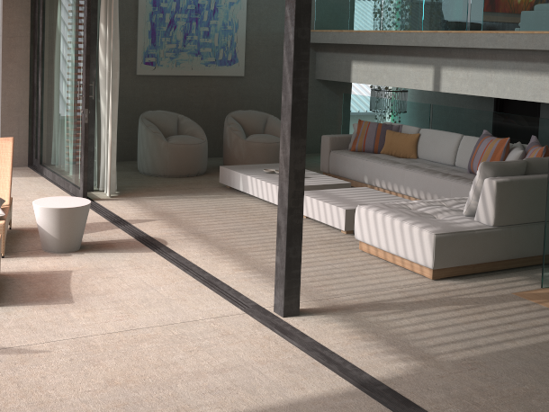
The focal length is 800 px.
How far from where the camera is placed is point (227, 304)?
549 cm

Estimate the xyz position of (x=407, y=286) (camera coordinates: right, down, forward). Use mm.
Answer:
(969, 578, 6020)

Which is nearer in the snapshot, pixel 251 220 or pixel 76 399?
pixel 76 399

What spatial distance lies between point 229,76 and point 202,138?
5.62 feet

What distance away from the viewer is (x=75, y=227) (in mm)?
6486

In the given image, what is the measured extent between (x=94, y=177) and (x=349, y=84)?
17.3 feet

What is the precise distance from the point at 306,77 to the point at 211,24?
22.4 ft

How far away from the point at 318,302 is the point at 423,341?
86 cm

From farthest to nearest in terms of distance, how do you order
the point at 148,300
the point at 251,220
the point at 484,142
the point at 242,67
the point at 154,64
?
the point at 242,67 > the point at 154,64 > the point at 484,142 > the point at 251,220 > the point at 148,300

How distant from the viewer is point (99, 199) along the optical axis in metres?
8.58

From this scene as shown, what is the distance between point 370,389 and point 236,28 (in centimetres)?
829

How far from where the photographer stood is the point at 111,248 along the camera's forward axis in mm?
6728

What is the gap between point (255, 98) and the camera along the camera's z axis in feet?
39.7

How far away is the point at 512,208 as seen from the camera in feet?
21.1

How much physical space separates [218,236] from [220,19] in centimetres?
523

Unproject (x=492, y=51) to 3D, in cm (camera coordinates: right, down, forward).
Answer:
(256, -181, 931)

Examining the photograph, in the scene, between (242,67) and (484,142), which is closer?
(484,142)

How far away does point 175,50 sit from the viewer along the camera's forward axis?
1125cm

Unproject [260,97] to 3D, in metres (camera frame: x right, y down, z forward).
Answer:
(-0.21, -1.66, 12.14)

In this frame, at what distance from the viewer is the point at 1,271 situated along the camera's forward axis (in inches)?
235

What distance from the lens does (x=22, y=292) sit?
5515 millimetres

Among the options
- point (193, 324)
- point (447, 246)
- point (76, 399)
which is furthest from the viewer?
point (447, 246)

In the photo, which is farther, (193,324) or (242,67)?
(242,67)
